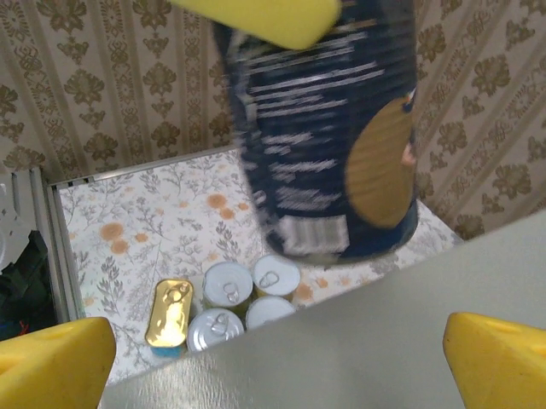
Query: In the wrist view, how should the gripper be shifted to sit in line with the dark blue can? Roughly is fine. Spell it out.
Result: Right fourteen millimetres, up fifty millimetres.
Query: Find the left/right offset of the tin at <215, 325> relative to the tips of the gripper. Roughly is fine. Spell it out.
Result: Left eighty millimetres.
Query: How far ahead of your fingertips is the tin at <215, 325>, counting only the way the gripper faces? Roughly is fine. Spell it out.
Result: Two hundred sixty-six millimetres.
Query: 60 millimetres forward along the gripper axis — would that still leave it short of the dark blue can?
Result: No.
